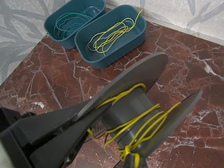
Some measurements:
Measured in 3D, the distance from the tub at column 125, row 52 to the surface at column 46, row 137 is thirty-nine centimetres.
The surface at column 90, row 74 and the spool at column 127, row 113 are thirty-six centimetres apart.
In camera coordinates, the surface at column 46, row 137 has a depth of twelve centimetres.
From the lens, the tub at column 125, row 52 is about forty-seven centimetres away.
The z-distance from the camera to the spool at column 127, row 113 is sixteen centimetres.
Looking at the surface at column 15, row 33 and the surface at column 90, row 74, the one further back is the surface at column 15, row 33.
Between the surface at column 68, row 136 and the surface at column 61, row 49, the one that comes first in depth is the surface at column 68, row 136.
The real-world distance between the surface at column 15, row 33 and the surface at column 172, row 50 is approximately sixty-five centimetres.
